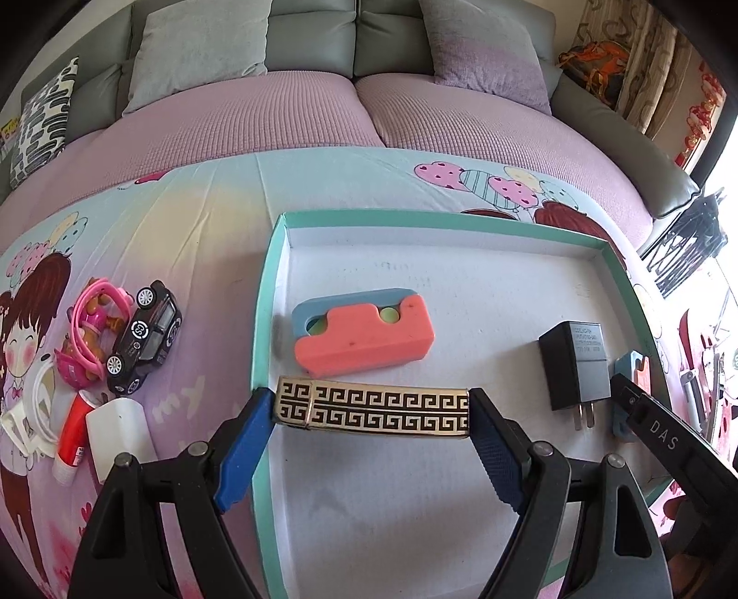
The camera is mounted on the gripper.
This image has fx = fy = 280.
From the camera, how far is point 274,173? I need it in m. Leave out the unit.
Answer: 0.229
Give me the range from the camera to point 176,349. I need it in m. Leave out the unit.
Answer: 0.145
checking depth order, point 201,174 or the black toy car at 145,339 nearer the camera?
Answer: black toy car at 145,339
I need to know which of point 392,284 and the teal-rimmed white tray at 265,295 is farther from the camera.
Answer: point 392,284
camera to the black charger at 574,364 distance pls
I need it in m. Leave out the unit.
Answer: 0.130
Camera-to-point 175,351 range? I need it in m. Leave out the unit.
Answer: 0.144
